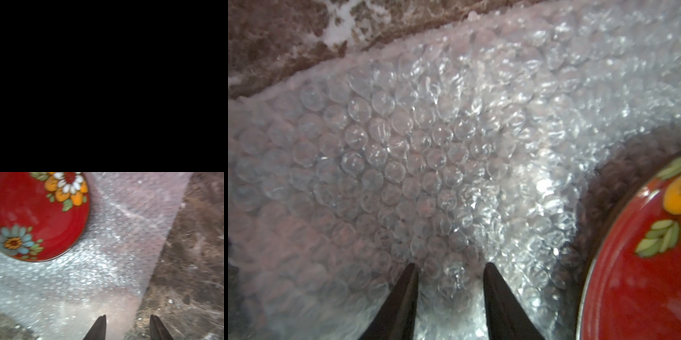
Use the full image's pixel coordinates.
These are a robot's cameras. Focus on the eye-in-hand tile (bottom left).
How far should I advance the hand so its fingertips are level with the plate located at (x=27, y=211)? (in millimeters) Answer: 108 mm.
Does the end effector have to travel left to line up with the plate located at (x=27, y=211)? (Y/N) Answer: Y.
